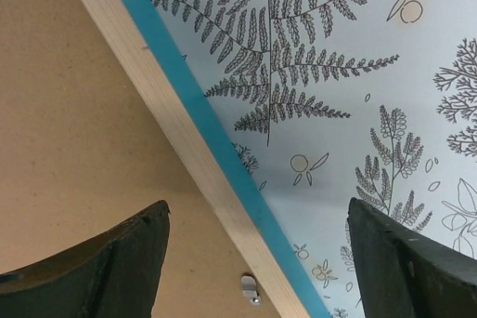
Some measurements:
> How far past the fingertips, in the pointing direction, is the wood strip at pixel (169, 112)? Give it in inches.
1.3 in
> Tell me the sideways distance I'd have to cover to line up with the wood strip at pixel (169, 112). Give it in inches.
Left 1.4 in
